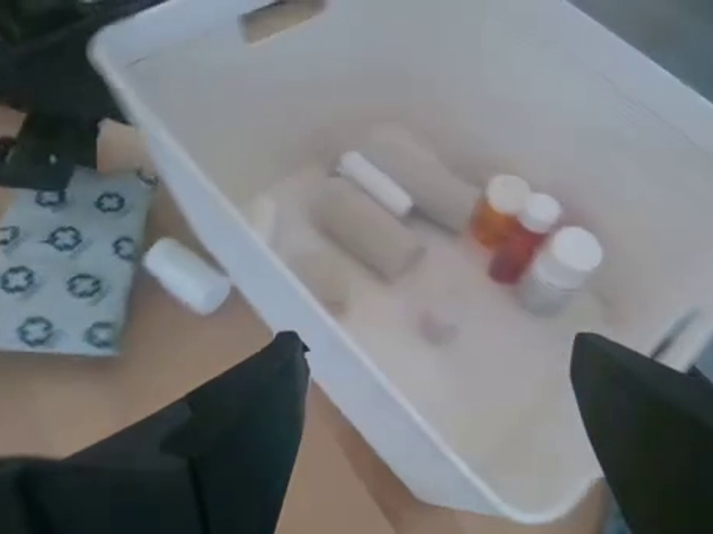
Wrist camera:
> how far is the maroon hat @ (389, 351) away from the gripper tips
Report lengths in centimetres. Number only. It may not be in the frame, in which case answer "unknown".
unknown
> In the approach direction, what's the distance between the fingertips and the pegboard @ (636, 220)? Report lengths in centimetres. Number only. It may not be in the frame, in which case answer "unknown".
unknown
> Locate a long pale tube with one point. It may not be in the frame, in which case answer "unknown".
(374, 182)
